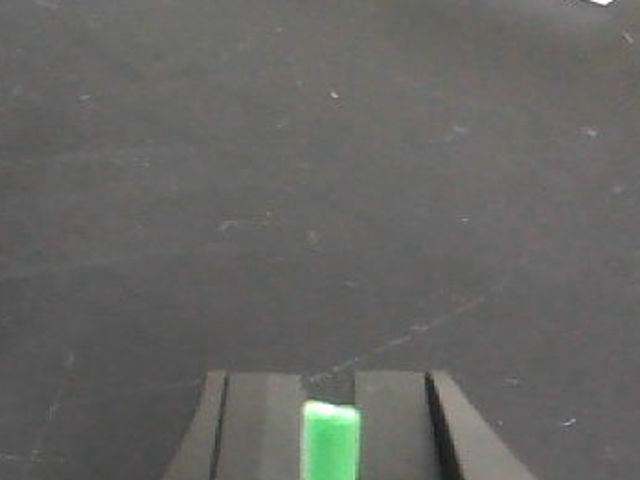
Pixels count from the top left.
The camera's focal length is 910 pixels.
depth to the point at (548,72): 0.50 metres.
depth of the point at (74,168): 0.44 metres.
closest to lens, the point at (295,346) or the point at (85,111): The point at (295,346).
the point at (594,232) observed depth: 0.44 metres.
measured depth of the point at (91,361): 0.38 metres.
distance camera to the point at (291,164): 0.45 metres.
